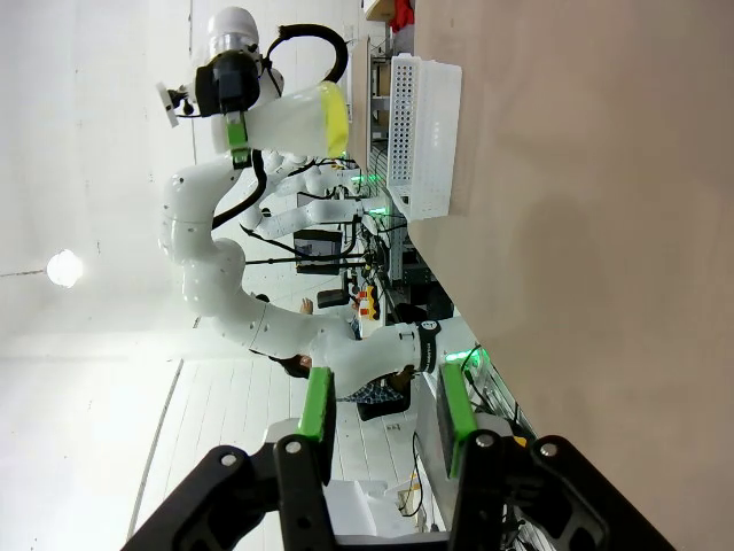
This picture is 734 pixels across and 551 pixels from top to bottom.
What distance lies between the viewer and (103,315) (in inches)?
161.08

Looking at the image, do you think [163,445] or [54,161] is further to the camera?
[54,161]

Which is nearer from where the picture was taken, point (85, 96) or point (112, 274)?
point (85, 96)

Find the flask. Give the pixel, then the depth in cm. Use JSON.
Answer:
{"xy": [288, 121], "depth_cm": 48.5}

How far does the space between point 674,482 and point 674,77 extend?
1.013 ft

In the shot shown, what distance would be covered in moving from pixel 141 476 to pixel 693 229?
10.502 feet

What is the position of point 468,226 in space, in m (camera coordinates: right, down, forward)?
(0.159, -0.089, 0.653)

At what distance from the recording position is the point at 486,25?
499mm

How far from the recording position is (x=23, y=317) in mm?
3921

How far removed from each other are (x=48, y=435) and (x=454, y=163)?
11.977 ft

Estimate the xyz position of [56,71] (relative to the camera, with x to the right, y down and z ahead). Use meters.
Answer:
(-3.247, -2.180, 3.023)

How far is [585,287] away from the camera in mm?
367

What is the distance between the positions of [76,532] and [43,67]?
4312mm

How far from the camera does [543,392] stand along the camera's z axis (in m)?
0.452

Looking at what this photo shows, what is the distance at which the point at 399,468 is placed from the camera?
2.625 metres

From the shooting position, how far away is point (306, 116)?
48.3 cm

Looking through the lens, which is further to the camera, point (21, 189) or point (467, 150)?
point (21, 189)

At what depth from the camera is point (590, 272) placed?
360 mm
